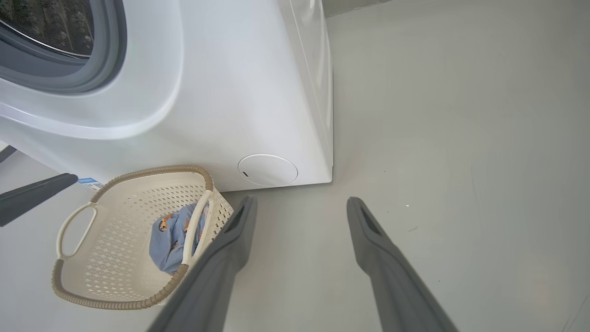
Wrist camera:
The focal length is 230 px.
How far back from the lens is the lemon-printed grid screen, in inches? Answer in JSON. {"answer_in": null}
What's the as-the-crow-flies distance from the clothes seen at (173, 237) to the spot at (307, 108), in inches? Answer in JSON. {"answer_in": 15.3}
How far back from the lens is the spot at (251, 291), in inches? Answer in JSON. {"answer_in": 14.5}
